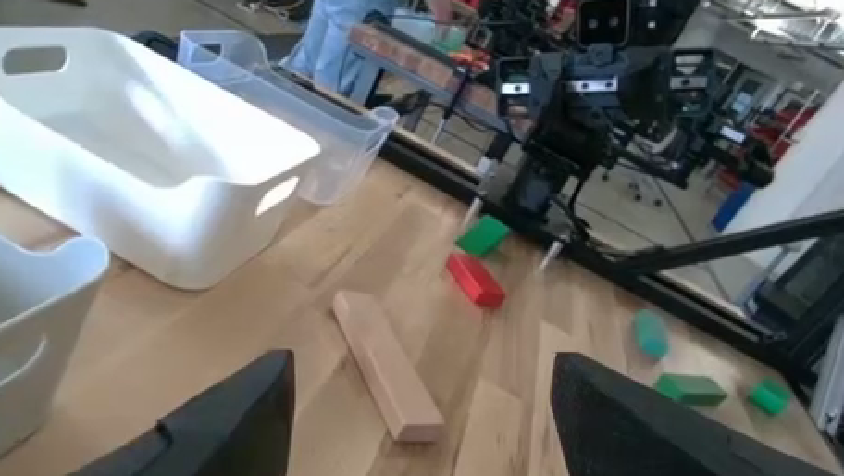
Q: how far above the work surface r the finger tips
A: 15.9 cm
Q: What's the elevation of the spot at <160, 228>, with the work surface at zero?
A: 3.7 cm
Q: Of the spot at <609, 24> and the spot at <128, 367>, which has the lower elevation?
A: the spot at <128, 367>
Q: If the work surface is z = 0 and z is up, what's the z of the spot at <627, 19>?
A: 24.9 cm
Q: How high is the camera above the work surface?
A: 22.0 cm
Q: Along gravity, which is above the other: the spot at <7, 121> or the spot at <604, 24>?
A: the spot at <604, 24>
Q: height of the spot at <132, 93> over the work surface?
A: 4.6 cm
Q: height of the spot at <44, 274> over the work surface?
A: 5.7 cm
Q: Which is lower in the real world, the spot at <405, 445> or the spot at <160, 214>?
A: the spot at <405, 445>
